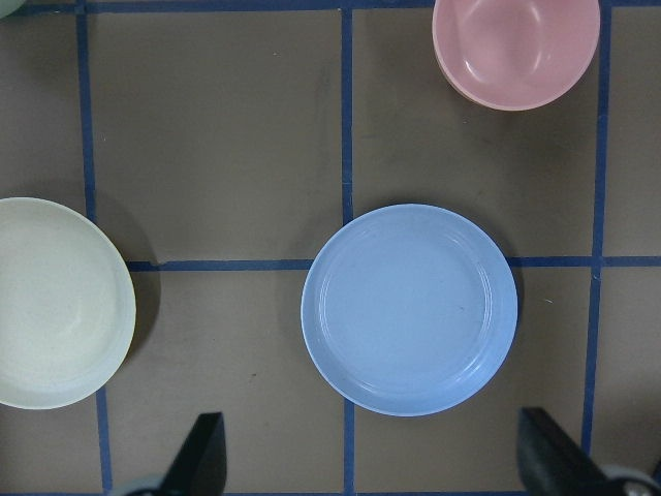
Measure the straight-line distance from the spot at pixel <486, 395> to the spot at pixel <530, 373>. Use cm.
Looks like 4.8 centimetres.

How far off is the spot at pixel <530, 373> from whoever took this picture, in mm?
About 473 millimetres.

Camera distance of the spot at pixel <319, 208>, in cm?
Approximately 45.8 centimetres.

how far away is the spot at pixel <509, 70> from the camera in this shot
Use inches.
That's 17.1 inches.

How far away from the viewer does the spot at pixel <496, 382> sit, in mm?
It's about 475 millimetres away.

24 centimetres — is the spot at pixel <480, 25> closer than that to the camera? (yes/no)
no

